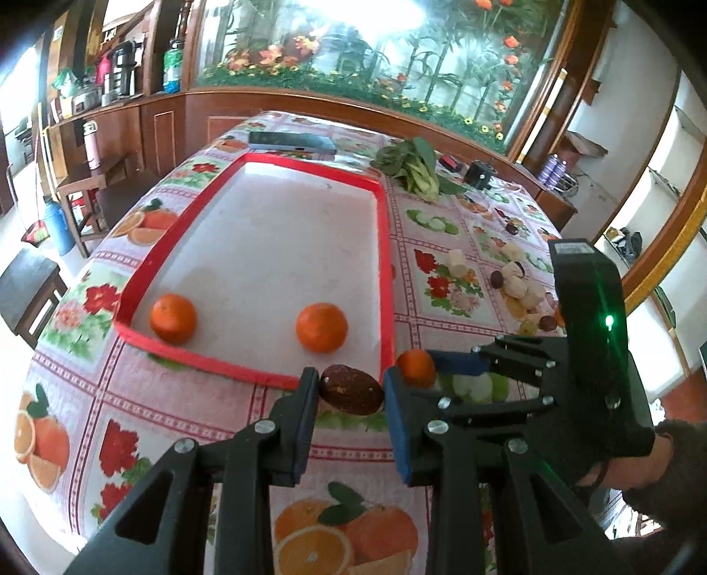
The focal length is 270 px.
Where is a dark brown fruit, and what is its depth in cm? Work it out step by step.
Location: (349, 390)
Edges: (344, 411), (358, 369)
Span in pixels = √((358 - 344)² + (411 - 369)²) = 44 px
True span ≈ 1.9 cm
Depth = focal length · true span / span in pixels = 270 · 1.9 / 44 = 11.7 cm
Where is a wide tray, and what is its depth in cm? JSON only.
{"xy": [278, 236], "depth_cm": 26.4}
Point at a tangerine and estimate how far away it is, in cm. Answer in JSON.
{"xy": [172, 316], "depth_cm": 15.1}
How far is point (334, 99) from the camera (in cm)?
98.9
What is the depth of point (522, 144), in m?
1.119
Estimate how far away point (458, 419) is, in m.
0.127
